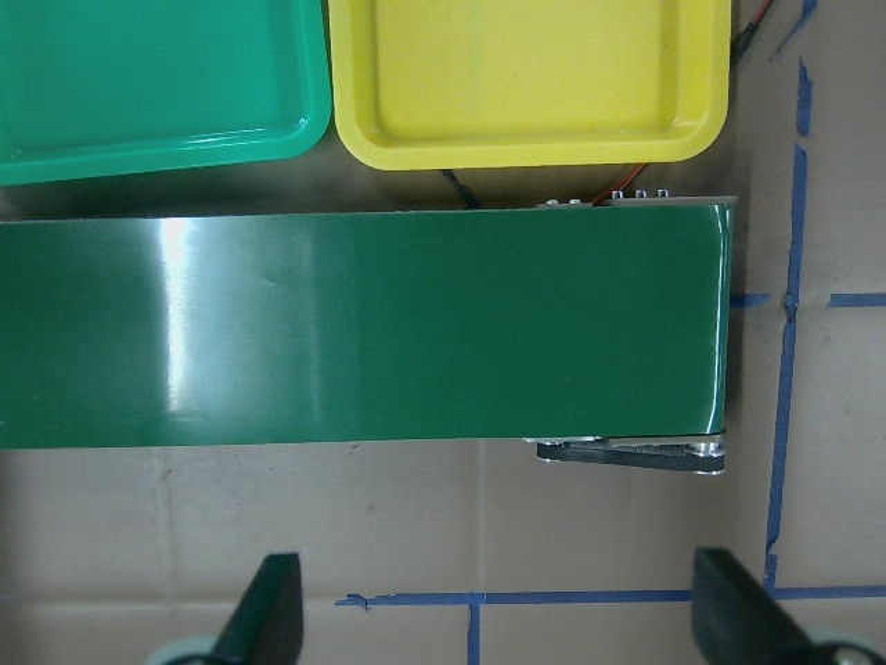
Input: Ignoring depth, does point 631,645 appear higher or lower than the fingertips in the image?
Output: Lower
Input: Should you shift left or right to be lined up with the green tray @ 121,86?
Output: Left
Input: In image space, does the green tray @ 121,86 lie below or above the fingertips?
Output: Above
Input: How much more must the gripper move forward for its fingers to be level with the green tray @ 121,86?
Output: 31.2 centimeters
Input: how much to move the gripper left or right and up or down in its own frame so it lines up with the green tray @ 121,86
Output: Left: 24.3 centimeters, then up: 20.4 centimeters
